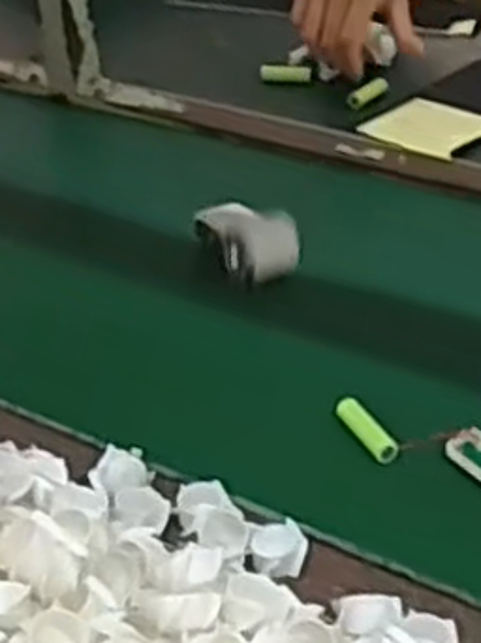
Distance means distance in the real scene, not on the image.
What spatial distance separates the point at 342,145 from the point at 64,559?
0.602 metres

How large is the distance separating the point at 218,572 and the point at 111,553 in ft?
0.190

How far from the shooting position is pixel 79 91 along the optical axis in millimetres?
1159

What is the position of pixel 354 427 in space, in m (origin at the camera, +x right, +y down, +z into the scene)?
(0.068, 0.064, 0.691)

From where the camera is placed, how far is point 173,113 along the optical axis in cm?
110.9

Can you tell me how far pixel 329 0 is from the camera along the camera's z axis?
1057mm

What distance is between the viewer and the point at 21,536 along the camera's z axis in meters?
0.510

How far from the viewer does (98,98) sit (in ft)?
3.802

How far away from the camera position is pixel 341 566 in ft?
1.960

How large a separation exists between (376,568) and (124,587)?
136mm

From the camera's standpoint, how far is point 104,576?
0.548 m

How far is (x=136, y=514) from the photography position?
0.613 m

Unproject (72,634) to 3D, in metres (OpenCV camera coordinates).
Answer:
(-0.068, 0.128, 0.476)

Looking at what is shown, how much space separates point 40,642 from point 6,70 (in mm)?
862

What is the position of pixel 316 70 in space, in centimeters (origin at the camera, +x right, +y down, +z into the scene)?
(7.5, -24.6, 113.6)

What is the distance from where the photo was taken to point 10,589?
49.6cm
